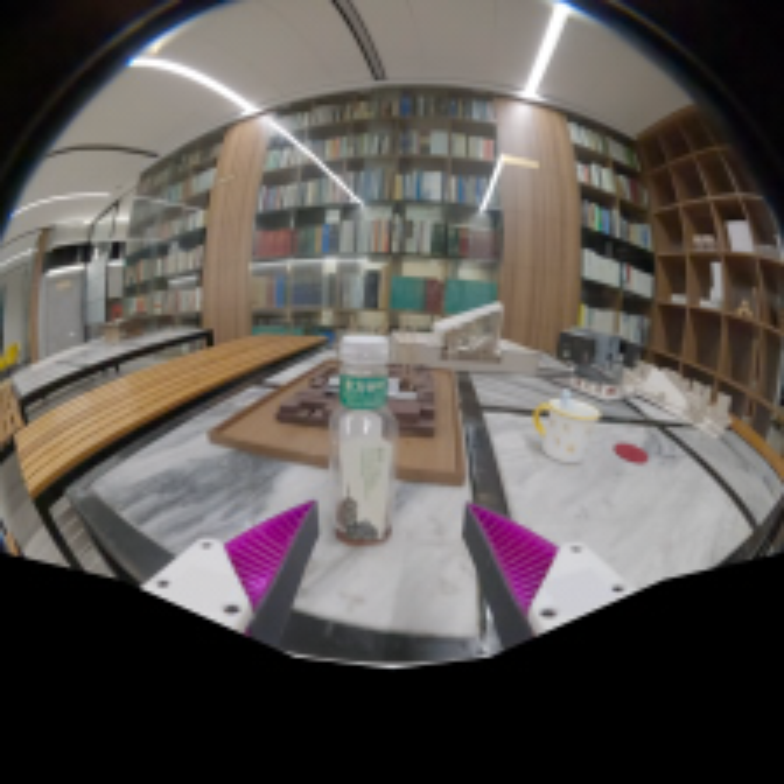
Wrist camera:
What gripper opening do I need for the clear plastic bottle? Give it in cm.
5.8 cm
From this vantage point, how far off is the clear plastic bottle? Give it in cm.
25.4 cm
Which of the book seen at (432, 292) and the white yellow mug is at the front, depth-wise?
The white yellow mug
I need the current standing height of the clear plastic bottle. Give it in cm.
20.3 cm
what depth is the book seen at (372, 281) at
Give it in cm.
245.9 cm
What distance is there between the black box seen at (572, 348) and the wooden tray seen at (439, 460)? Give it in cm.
72.8 cm
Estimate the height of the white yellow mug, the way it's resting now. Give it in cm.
9.1 cm
